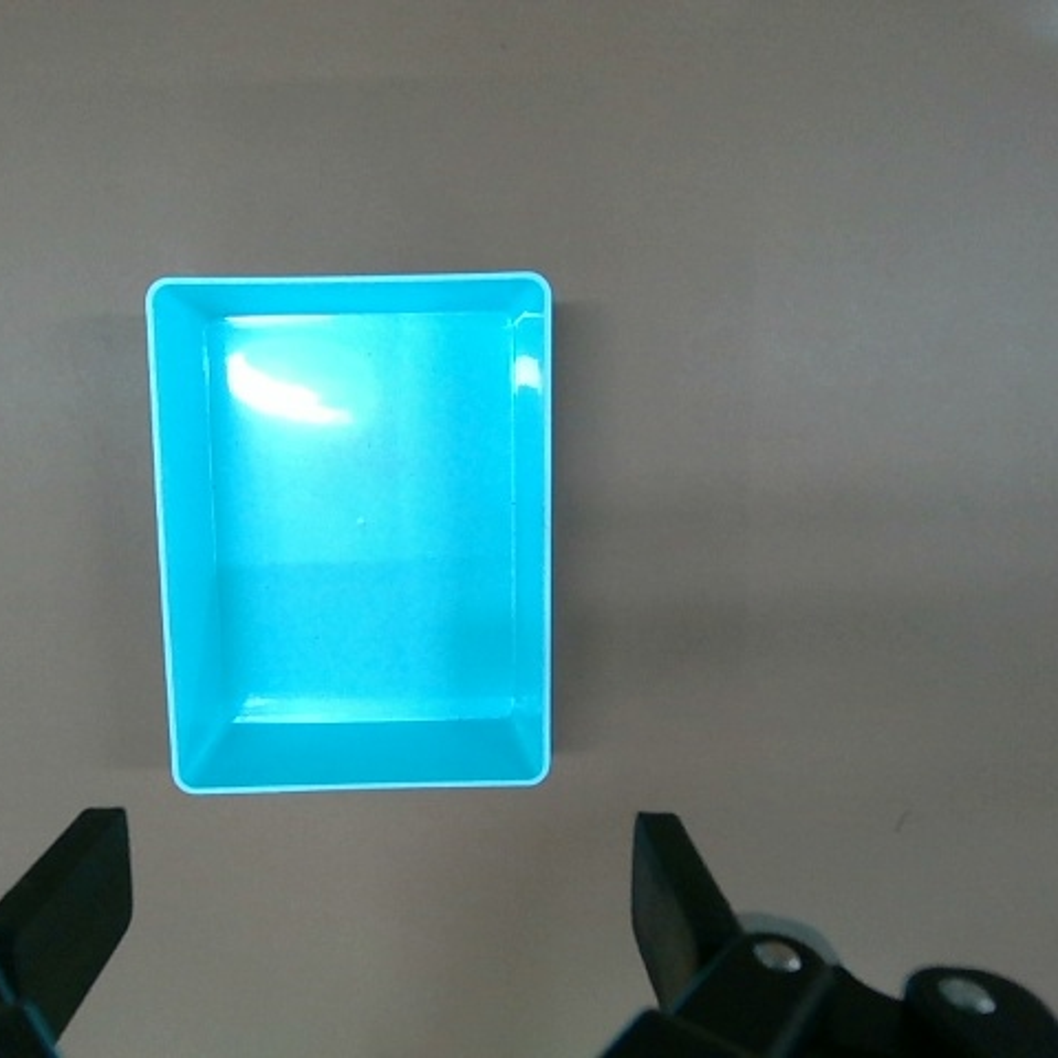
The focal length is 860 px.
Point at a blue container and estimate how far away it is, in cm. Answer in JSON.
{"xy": [364, 532], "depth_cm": 62.6}
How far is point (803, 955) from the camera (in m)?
0.10
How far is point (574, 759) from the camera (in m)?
0.65
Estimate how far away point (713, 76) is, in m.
0.59
